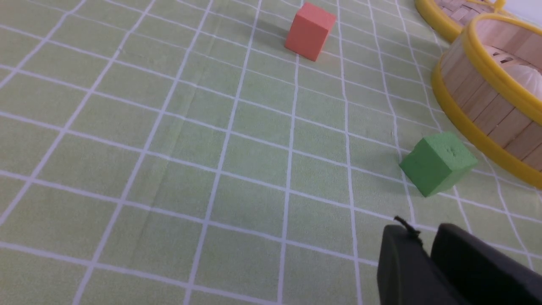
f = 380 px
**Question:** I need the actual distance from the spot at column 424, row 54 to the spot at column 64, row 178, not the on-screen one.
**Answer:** ~42.5 cm

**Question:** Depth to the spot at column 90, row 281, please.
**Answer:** ~18.3 cm

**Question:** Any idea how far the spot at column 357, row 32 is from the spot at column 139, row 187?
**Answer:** ~33.8 cm

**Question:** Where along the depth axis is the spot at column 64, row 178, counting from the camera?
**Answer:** ~21.4 cm

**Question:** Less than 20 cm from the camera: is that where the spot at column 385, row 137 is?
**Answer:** nope

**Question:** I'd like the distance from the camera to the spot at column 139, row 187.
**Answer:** ~22.5 cm

